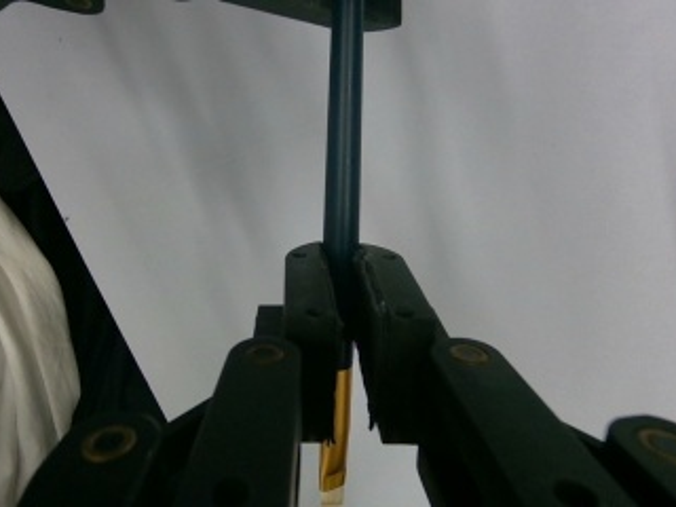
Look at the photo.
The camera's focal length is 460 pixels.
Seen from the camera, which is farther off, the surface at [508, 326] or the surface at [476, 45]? surface at [508, 326]
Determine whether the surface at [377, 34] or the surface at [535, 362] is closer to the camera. surface at [377, 34]
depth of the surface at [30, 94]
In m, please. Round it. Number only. 0.16
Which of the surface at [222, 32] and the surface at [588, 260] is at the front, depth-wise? surface at [222, 32]
